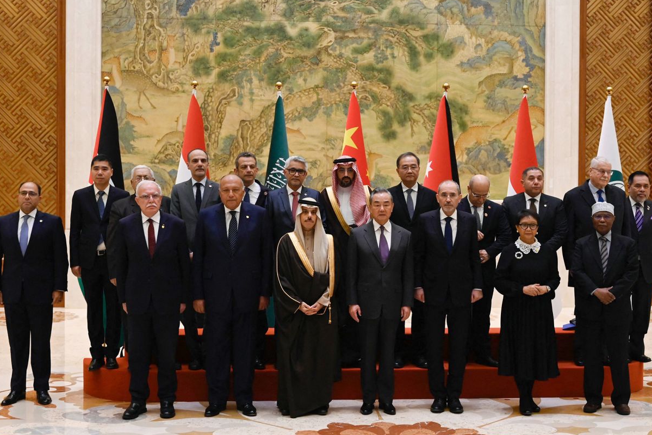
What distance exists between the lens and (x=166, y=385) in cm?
532

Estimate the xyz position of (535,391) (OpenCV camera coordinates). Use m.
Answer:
(1.63, 1.35, 5.85)

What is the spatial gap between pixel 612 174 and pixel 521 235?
2596mm

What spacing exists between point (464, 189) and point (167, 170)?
4235mm

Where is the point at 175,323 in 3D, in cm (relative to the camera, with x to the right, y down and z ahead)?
(-105, 74, 530)

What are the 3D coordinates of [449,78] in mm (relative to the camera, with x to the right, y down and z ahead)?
(1735, -1953, 10590)

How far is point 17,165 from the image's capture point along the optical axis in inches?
400

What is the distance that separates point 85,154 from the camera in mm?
10174

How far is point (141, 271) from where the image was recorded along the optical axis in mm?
5244

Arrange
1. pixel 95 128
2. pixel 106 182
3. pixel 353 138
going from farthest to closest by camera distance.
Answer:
1. pixel 95 128
2. pixel 353 138
3. pixel 106 182

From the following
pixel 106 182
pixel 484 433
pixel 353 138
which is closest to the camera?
pixel 484 433

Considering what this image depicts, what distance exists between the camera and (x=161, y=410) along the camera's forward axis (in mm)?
5267

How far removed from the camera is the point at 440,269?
541 cm

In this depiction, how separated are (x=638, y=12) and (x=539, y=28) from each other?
4.50 feet

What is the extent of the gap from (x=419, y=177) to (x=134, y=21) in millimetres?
4492

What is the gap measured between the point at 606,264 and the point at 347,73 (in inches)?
236

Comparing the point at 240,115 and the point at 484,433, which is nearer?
the point at 484,433

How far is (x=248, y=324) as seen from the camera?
5358 millimetres

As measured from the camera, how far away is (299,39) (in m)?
10.6

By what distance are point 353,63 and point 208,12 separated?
2.13 metres

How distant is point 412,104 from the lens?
1057 cm

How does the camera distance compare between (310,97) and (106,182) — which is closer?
(106,182)

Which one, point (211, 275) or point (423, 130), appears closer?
point (211, 275)
